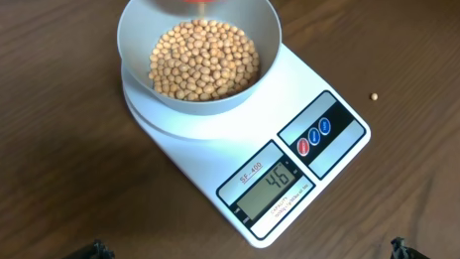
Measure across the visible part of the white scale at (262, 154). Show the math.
Real size: about 15.2 cm
Edge pixels: (181, 170), (299, 58)
Apparent size = sqrt((299 - 181)^2 + (170 - 58)^2) = 163 px
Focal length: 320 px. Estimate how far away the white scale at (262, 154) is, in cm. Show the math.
Distance = focal length * real size / apparent size = 320 * 15.2 / 163 = 29.8 cm
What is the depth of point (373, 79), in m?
0.335
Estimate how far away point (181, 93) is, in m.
0.253
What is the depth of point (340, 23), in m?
0.356
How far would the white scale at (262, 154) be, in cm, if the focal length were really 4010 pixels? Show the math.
Distance = focal length * real size / apparent size = 4010 * 15.2 / 163 = 373.9 cm
